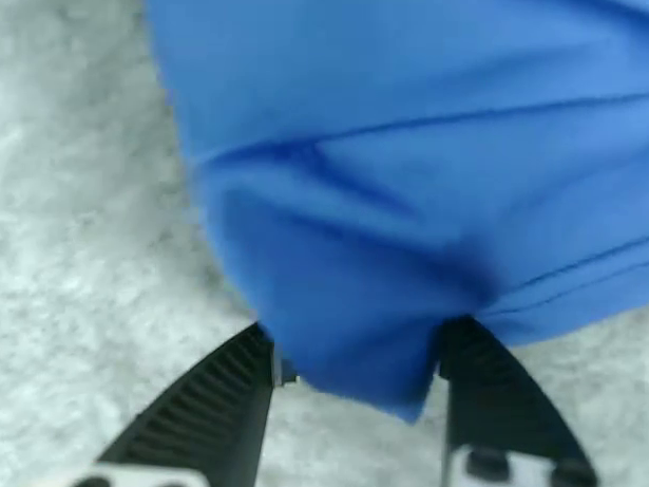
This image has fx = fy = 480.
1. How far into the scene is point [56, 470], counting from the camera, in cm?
14.4 centimetres
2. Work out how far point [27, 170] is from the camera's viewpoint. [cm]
10.7 centimetres
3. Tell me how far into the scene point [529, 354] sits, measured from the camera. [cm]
12.9 centimetres
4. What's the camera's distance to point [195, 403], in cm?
9.3 centimetres
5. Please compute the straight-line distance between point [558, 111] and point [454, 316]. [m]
0.051 metres
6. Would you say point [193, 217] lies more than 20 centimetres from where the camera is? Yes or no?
no
